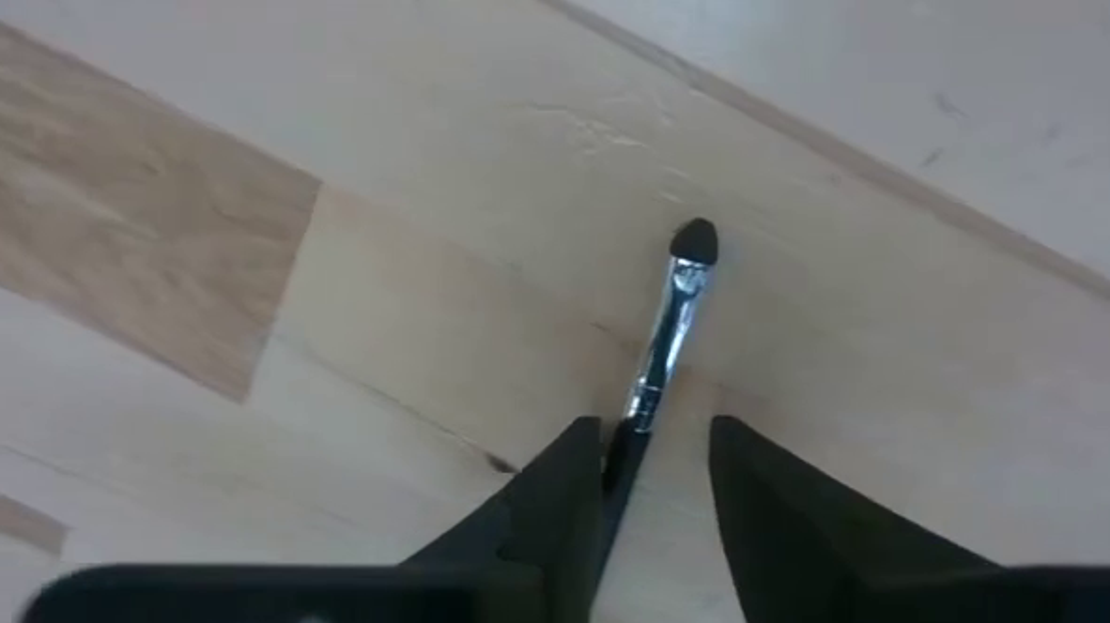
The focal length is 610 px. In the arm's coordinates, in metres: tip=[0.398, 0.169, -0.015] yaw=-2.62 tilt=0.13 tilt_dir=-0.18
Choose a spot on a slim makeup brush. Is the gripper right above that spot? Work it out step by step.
Slim makeup brush: pixel (665, 340)
Spot straight below the gripper: (658, 436)
Error right in the image ≈ 0.001 m
Error up in the image ≈ 0.019 m
Image right, in the arm's axes = (cos(yaw), sin(yaw)) = (cos(-2.62), sin(-2.62)) = (-0.867, -0.498)
Image up, in the arm's axes = (-sin(yaw), cos(yaw)) = (0.498, -0.867)
Move = error right × image right + error up × image up = 0.001 × (-0.867, -0.498) + 0.019 × (0.498, -0.867) = (0.009, -0.017) m
Goal = tip + move = (0.398, 0.169) + (0.009, -0.017) = (0.407, 0.152) m
Distance to move = √(0.009² + (-0.017)²) = 0.019 m
Lined up (within 0.02 m)? 0.019 < 0.02, so yes
